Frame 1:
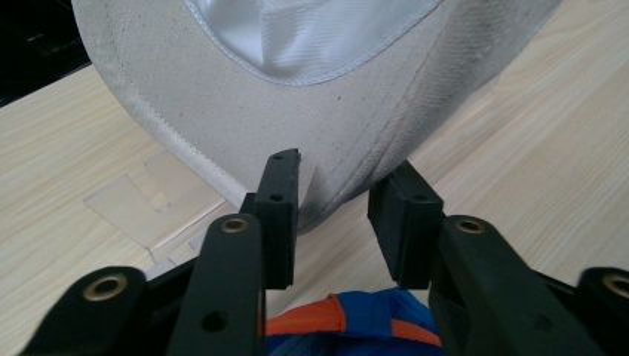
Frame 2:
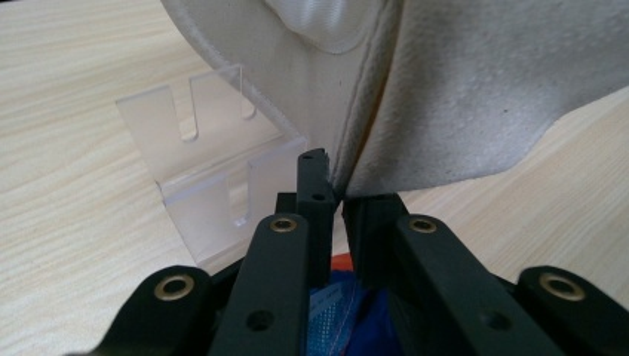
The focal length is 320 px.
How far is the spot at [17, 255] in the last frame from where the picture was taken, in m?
0.171
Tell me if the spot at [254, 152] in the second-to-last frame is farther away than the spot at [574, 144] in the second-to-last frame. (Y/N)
N
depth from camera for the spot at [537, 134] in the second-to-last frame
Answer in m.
0.243
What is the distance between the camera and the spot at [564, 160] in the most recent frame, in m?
0.250
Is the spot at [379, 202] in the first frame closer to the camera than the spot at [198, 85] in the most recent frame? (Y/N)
Y
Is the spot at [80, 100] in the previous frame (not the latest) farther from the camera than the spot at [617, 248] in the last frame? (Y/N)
Y
